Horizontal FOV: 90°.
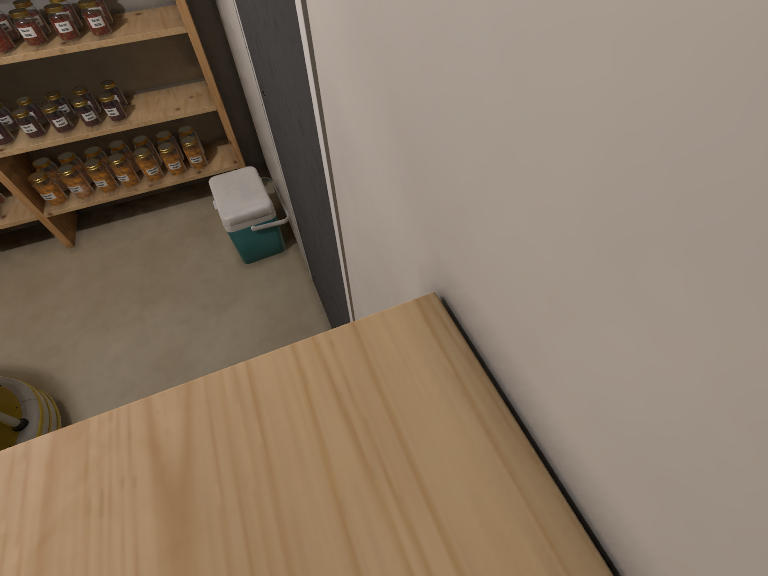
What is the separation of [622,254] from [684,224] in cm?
2.4

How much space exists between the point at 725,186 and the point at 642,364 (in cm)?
6.9

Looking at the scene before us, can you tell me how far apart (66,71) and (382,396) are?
2.475 m

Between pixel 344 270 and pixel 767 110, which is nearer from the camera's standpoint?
pixel 767 110

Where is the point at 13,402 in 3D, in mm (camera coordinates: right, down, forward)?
(-1391, 430, 1441)

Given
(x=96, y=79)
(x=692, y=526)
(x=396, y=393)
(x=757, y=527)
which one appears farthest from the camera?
(x=96, y=79)

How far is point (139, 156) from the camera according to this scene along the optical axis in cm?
201.5

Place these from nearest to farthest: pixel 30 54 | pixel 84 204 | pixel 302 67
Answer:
1. pixel 302 67
2. pixel 30 54
3. pixel 84 204

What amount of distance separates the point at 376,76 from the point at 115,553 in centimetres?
33.7

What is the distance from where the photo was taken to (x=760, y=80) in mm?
83

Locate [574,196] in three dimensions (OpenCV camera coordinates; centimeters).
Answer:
(7.1, -3.4, 14.3)

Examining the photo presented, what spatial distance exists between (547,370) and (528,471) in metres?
0.070

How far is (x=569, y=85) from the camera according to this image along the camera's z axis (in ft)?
0.422

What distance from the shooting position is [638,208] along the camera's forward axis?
4.72 inches

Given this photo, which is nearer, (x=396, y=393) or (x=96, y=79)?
(x=396, y=393)

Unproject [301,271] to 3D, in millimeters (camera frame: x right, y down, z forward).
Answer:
(-442, -88, 2056)

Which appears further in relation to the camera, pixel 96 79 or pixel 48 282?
pixel 48 282

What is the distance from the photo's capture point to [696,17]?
90mm

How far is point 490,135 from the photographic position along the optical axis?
0.178 meters

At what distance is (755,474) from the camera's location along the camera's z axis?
113 mm

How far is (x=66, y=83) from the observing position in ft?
6.178

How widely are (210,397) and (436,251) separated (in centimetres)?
18.7

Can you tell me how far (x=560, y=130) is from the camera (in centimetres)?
13.9
